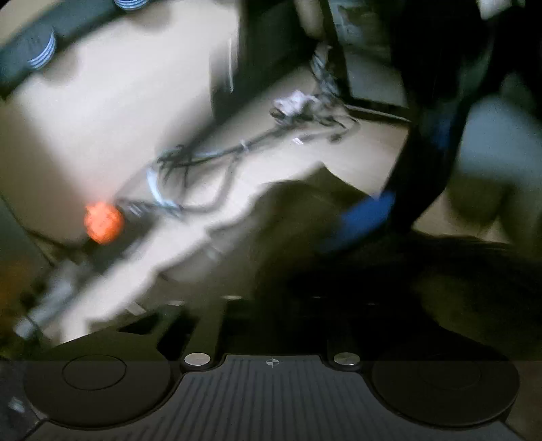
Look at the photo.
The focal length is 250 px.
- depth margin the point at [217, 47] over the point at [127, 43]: 2.9 inches
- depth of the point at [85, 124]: 10.5 inches
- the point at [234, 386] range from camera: 2.0 inches
